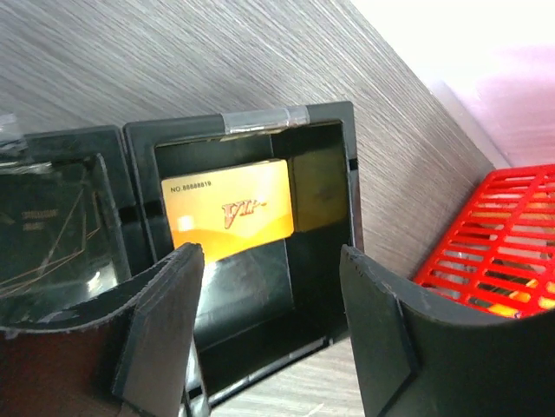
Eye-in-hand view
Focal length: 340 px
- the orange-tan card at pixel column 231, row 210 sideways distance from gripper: 2.6 cm left
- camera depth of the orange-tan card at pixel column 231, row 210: 22.0 cm
